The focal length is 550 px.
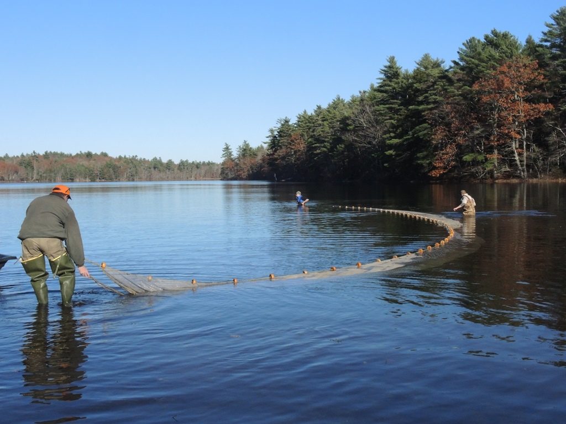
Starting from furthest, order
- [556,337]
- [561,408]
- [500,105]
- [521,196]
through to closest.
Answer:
1. [500,105]
2. [521,196]
3. [556,337]
4. [561,408]

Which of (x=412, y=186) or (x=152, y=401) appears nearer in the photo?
(x=152, y=401)

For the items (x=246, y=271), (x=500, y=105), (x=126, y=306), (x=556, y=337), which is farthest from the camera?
(x=500, y=105)

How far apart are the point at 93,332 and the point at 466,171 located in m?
64.7

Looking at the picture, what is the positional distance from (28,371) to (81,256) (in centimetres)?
326

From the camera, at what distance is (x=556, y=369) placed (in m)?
6.54

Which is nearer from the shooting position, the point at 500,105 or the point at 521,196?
the point at 521,196

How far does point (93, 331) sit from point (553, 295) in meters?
8.30

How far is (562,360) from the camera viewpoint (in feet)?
22.4

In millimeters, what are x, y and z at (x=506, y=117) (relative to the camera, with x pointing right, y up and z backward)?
(23940, 10091, -59312)

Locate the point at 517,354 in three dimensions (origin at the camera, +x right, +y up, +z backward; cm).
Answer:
(301, -183, -713)

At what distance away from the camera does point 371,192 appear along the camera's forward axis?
5766 centimetres

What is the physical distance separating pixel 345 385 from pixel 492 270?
8.29 metres

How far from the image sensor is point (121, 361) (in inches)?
284

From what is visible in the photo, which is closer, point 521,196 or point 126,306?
point 126,306

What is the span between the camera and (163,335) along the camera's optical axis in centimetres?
833

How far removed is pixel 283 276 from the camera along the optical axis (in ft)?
43.6

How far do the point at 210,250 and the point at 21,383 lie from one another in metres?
13.0

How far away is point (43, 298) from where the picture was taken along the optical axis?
10.4m

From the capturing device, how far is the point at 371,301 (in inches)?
410

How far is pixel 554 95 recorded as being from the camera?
59281mm

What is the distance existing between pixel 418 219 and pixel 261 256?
1292 cm

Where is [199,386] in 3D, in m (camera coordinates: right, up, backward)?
(-0.95, -1.98, -6.29)
